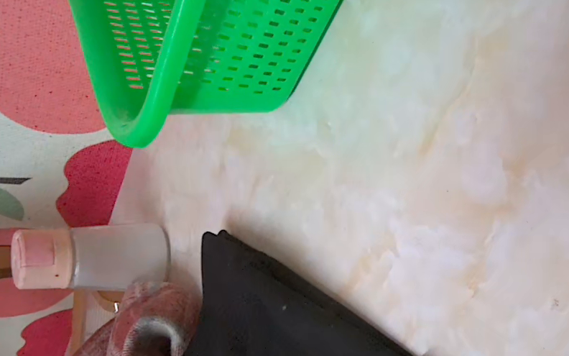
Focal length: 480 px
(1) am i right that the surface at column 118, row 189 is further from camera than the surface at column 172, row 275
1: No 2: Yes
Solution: 2
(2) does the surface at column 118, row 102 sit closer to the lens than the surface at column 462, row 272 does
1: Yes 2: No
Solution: 2
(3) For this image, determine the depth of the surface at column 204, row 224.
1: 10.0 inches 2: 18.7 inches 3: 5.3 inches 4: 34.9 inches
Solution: 2
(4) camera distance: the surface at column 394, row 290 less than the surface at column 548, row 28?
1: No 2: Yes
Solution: 1
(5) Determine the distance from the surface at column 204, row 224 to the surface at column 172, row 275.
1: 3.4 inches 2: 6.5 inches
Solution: 1
